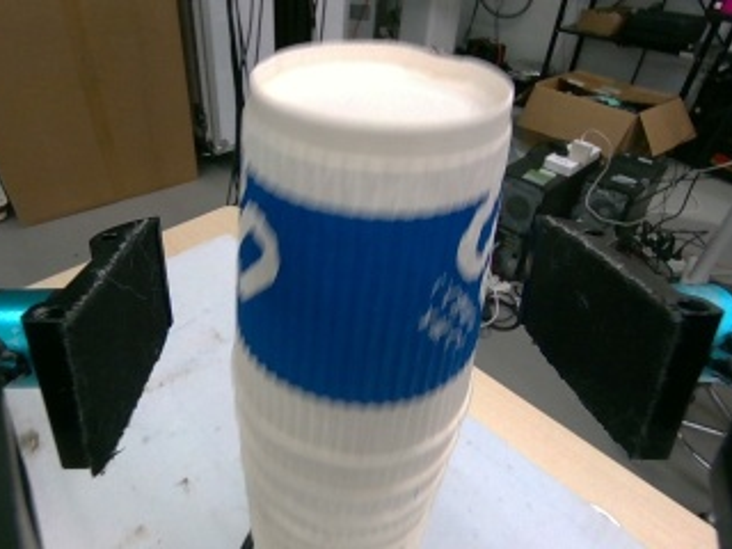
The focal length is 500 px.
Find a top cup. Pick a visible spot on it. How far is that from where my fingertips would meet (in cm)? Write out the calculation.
Where the fingertips would meet: pixel (345, 302), depth ≈ 11.2 cm
Top cup: pixel (371, 284), depth ≈ 10.3 cm
Ahead = object depth − fingertip depth = 10.3 − 11.2 = -0.9 cm
Right of the fingertips ≈ 0.5 cm
Down from the fingertips ≈ -0.4 cm
Distance = √(ahead² + right² + down²) = √((-0.9)² + 0.5² + (-0.4)²) = 1.1 cm
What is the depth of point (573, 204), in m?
1.593
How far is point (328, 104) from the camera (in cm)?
9.7
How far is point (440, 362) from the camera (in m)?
0.118
